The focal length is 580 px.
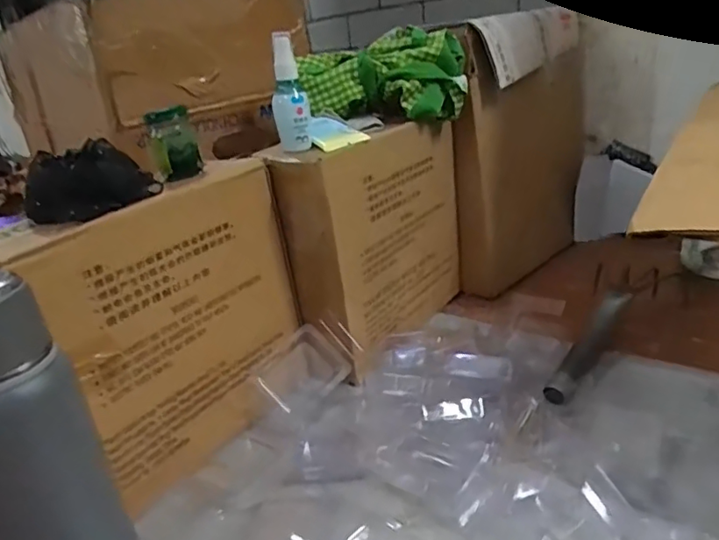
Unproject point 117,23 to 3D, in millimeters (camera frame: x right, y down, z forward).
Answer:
(-288, -293, 684)

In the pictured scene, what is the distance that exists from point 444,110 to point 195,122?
1.069ft

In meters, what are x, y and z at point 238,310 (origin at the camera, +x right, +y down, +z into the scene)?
(-0.127, 0.043, 0.609)

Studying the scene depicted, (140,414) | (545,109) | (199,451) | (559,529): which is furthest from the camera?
(545,109)

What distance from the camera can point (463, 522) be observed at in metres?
0.482

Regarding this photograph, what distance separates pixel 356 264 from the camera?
0.653 metres

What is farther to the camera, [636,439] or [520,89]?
[520,89]

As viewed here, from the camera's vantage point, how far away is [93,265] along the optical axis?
0.471 metres

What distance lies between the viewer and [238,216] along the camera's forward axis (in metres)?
0.586

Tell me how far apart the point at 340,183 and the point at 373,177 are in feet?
0.187

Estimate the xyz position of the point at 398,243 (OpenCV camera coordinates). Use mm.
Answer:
(49, -33, 721)

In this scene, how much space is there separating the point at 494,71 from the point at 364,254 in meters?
0.314

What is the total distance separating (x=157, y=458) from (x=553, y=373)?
0.412 m

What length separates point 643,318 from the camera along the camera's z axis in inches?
29.67

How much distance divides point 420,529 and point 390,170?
391 mm

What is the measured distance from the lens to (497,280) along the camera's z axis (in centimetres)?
87.4

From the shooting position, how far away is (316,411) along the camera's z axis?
2.057 ft

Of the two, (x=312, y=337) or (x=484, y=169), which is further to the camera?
(x=484, y=169)

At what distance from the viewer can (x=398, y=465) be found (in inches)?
21.32

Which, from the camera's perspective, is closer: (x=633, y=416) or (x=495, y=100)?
(x=633, y=416)

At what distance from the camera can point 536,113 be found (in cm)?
85.3

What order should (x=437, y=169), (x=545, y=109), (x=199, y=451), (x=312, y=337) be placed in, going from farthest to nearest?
1. (x=545, y=109)
2. (x=437, y=169)
3. (x=312, y=337)
4. (x=199, y=451)

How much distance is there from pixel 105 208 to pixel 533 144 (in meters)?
0.617
